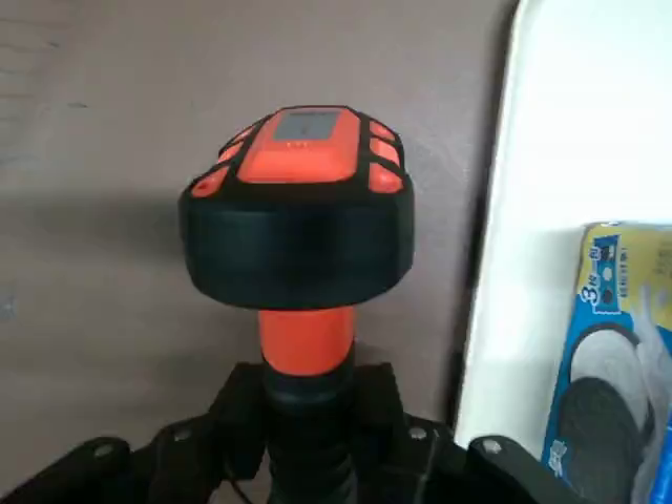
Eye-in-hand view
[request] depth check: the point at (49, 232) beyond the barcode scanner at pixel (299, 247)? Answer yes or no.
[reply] yes
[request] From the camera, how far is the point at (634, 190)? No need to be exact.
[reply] 18cm
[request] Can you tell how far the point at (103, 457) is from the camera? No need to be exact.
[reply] 9cm
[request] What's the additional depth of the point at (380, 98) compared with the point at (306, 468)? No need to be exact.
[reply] 6cm
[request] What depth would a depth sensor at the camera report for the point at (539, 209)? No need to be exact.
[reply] 18cm
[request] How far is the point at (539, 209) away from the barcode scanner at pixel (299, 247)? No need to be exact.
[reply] 14cm
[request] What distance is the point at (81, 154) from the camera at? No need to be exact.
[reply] 19cm
